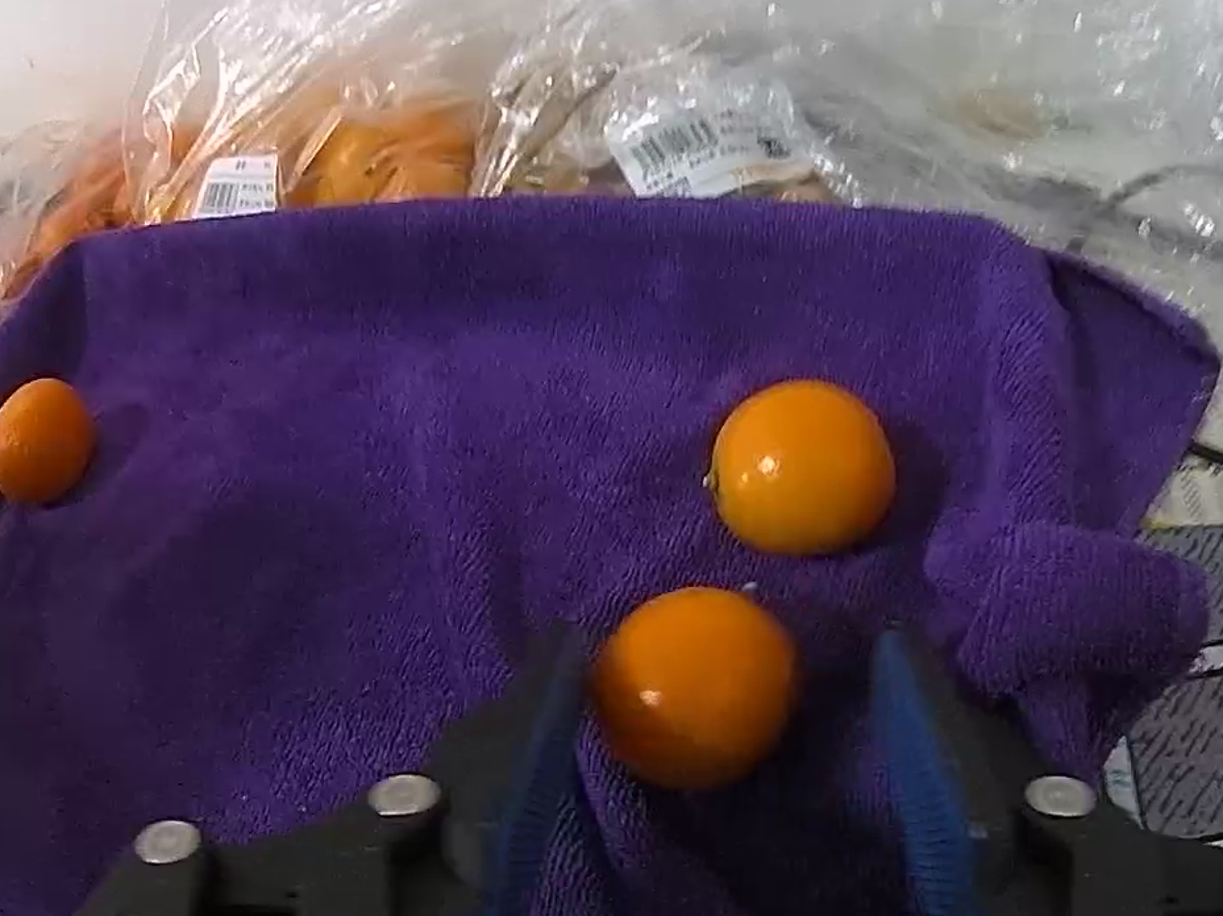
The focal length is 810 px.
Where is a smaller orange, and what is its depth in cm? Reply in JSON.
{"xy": [38, 445], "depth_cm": 17.2}
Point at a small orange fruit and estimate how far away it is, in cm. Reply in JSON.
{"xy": [697, 677], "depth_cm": 11.6}
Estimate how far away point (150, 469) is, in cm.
18.9
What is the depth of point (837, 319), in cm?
18.1
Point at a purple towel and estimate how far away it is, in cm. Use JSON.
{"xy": [389, 438], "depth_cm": 18.8}
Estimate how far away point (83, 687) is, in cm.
14.1
